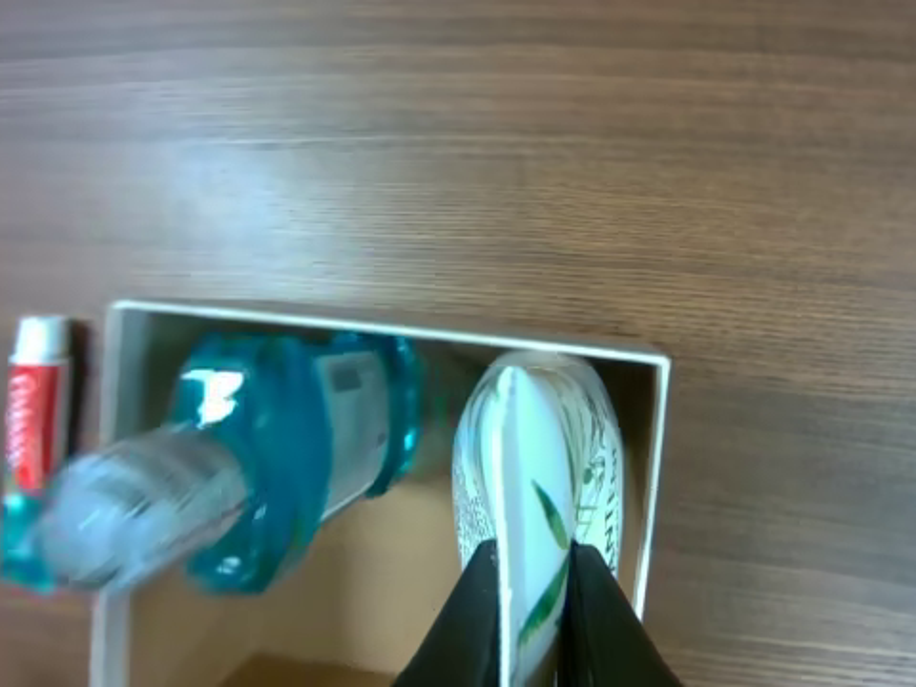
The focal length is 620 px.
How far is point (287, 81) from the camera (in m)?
0.30
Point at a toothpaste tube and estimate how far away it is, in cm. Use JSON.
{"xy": [37, 384], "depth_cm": 30.0}
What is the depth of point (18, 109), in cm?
31.4
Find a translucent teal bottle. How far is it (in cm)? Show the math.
Location: (283, 441)
Endpoints: (176, 389), (304, 548)
Apparent size = √((304 - 176)² + (548 - 389)²) = 204 px
Real size ≈ 6.1 cm
Depth = focal length · real size / apparent size = 620 · 6.1 / 204 = 18.5 cm
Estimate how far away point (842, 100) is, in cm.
27.9
